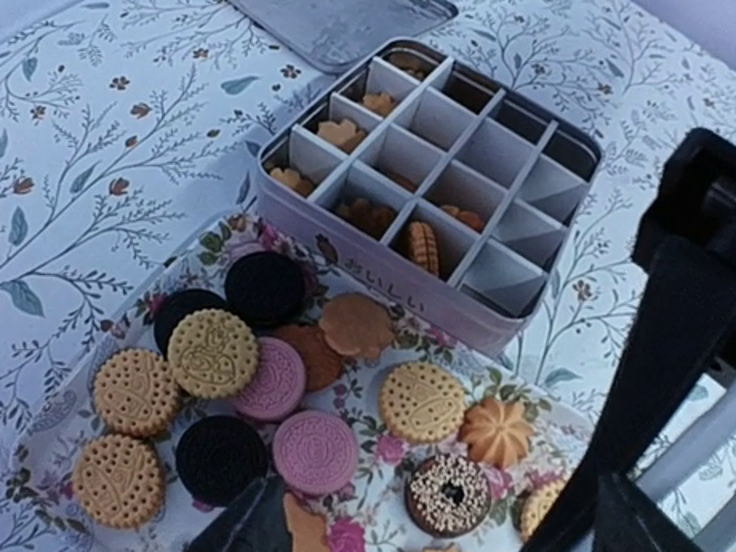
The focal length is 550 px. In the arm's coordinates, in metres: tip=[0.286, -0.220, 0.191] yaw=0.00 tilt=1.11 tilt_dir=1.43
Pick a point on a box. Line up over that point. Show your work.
Box: pixel (381, 279)
Going straight down, the gripper lands at: (342, 550)
Offset right in the image ≈ 0.008 m
Offset up in the image ≈ 0.146 m
Image right, in the arm's axes = (cos(yaw), sin(yaw)) = (cos(0.00), sin(0.00)) = (1.000, 0.000)
Image up, in the arm's axes = (-sin(yaw), cos(yaw)) = (0.000, 1.000)
Move = offset right · image right + offset up · image up = 0.008 · (1.000, 0.000) + 0.146 · (0.000, 1.000) = (0.008, 0.146) m
New position = tip + move = (0.286, -0.220) + (0.008, 0.146) = (0.294, -0.074) m
Distance to move = √(0.008² + 0.146²) = 0.146 m
Lined up already (within 0.02 m)? 0.146 ≥ 0.02, so no
